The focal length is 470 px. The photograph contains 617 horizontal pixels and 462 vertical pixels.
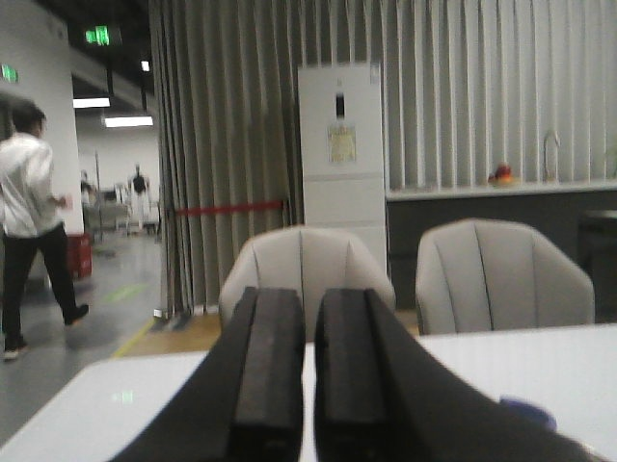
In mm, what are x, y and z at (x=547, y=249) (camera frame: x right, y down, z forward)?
(658, 112, 1319)

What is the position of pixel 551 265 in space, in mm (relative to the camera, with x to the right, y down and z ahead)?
(660, 152, 1296)

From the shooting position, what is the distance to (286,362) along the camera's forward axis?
0.291 feet

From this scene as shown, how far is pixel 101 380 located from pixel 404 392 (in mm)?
752

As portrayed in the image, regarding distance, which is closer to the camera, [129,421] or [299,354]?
[299,354]

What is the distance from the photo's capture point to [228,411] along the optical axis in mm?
75

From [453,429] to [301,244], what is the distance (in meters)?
1.339

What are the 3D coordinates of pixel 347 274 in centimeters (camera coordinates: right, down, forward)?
(10.9, 18.6, 134.4)

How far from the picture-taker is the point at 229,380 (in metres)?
0.082

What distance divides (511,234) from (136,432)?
114.9cm

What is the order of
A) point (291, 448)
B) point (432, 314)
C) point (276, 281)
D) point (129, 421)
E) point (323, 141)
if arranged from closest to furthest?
1. point (291, 448)
2. point (129, 421)
3. point (432, 314)
4. point (276, 281)
5. point (323, 141)

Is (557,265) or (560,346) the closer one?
(560,346)

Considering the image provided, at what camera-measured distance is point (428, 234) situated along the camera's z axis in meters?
1.403

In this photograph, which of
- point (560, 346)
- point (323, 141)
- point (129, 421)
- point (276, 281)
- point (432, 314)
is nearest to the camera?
point (129, 421)

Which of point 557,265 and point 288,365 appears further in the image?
point 557,265

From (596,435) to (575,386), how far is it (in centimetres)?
13.4

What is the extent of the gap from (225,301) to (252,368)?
46.92 inches

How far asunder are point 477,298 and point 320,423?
1366 millimetres

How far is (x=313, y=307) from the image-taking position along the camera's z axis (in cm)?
135.5

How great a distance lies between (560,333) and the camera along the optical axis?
2.856 feet

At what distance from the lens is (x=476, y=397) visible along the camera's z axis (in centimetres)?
7.9

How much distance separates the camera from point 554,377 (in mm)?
689

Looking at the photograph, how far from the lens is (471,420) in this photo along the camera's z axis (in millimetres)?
74
